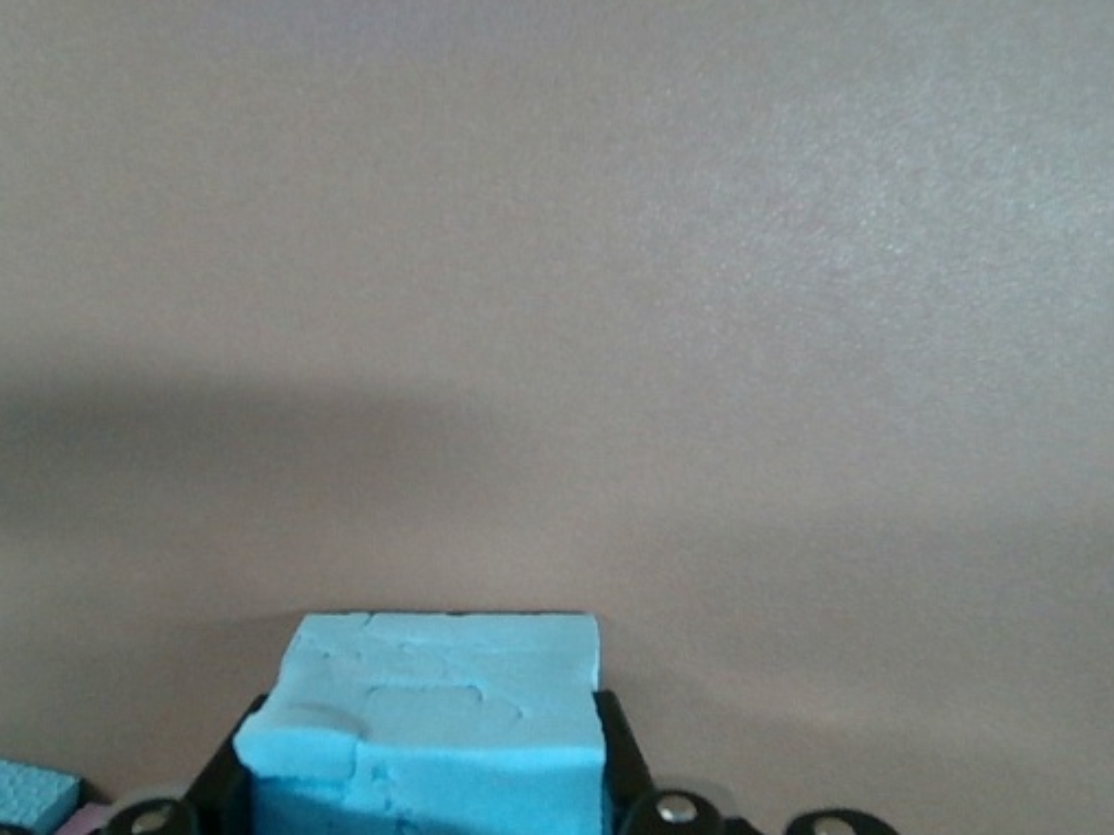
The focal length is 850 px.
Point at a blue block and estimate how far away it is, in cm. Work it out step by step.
Position in the image: (422, 752)
Edges: (255, 776), (603, 776)
Size in the image = 603 - 255 = 348 px
Physical size ≈ 5.2 cm
Distance = focal length × physical size / size in the image = 850 × 5.2 / 348 = 12.7 cm
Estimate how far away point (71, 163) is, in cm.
17.9
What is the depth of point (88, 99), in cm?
17.7
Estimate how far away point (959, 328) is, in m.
0.17
